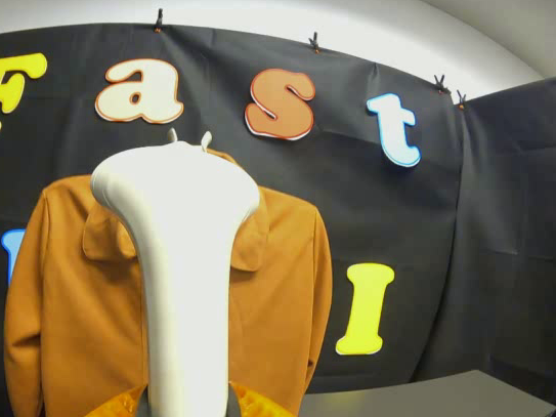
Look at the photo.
Q: Does the spot at pixel 59,399 sit beyond the 600 mm mark from the camera? Answer yes or no.
A: no
Q: I want the one farther from the camera, the spot at pixel 259,220 or the spot at pixel 269,161. Tell me briefly.
A: Probably the spot at pixel 269,161.
Q: Judging by depth only, is the spot at pixel 85,180 nearer to the viewer than the spot at pixel 369,36? Answer yes or no.
A: yes
